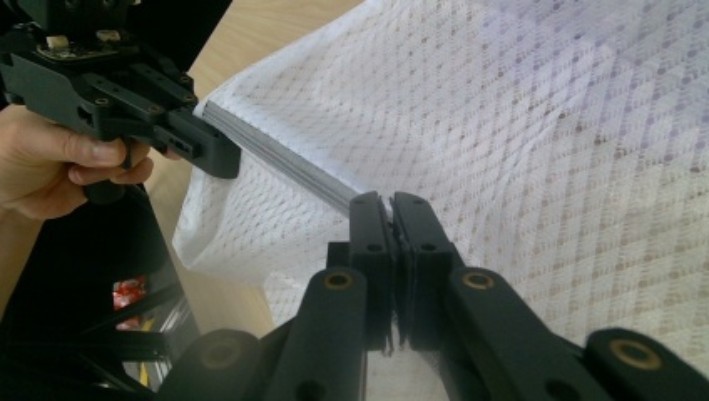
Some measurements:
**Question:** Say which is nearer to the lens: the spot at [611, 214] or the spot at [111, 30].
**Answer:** I'd say the spot at [611, 214].

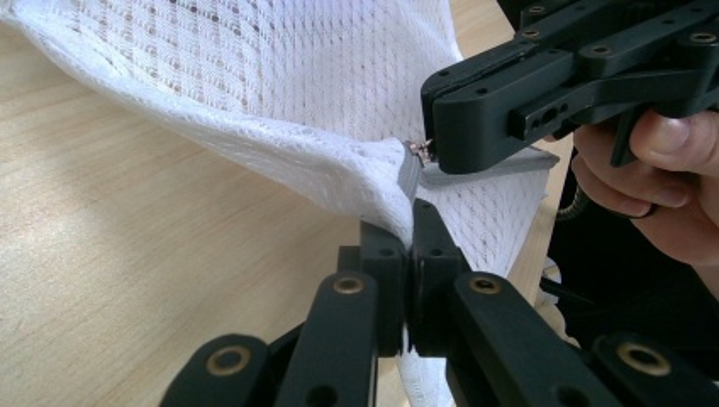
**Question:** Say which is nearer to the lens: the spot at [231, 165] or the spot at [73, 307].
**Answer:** I'd say the spot at [73, 307].

